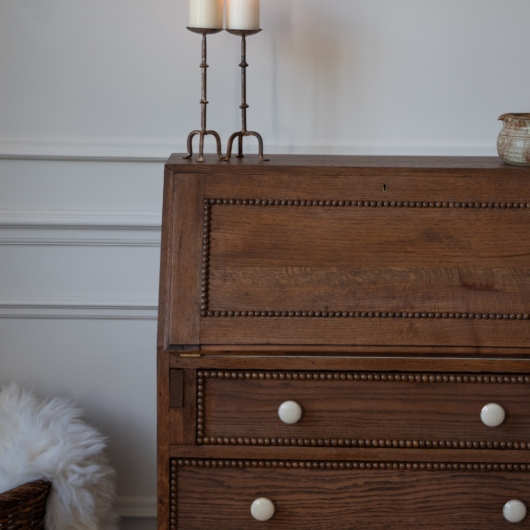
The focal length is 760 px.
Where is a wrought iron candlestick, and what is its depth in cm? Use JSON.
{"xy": [203, 102], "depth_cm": 156.3}
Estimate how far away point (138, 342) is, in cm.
187.6
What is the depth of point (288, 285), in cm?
139.6
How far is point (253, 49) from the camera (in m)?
1.75
